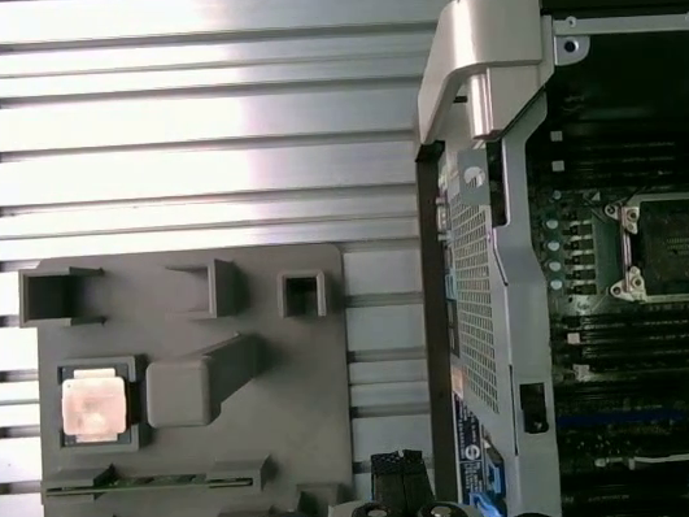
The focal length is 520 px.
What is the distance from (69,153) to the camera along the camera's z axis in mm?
388

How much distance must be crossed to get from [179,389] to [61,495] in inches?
7.45

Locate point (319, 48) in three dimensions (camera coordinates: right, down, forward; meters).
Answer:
(-0.018, -0.154, 0.384)

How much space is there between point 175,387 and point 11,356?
0.745 feet

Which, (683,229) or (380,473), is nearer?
(380,473)

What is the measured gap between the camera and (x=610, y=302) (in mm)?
344

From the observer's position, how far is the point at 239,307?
37.0 cm

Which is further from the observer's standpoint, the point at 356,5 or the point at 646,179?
the point at 356,5

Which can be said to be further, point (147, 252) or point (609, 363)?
point (147, 252)

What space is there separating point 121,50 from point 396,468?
1.207ft

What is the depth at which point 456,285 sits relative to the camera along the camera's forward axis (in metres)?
0.32

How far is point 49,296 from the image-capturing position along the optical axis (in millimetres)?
357

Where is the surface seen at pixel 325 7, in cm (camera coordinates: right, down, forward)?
(-1.4, -18.6, 38.5)

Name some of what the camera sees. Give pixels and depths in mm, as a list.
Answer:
- socket [676, 243]: 343 mm
- tray [308, 395]: 364 mm
- cpu [95, 407]: 353 mm

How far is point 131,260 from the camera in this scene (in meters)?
0.38

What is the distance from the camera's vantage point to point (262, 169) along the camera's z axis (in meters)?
0.38

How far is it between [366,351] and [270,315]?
0.07 m

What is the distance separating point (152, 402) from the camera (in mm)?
228
